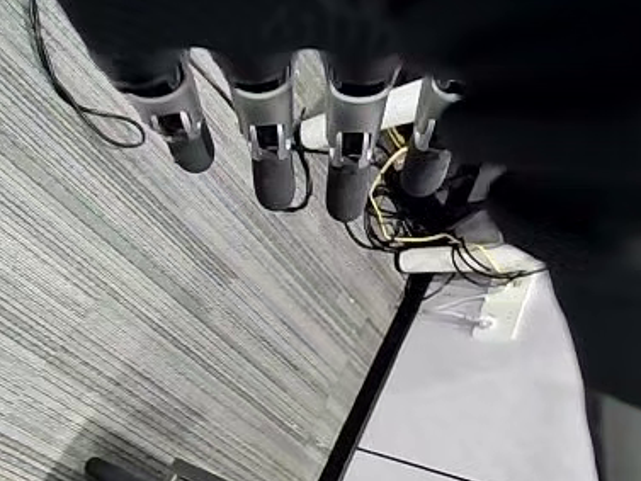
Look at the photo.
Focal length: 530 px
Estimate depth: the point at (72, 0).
83 mm
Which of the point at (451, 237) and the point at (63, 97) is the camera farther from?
the point at (451, 237)
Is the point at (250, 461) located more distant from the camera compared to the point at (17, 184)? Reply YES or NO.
YES
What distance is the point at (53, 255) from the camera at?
680 mm
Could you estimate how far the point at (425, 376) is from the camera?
947 mm
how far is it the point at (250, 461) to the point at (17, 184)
561 mm
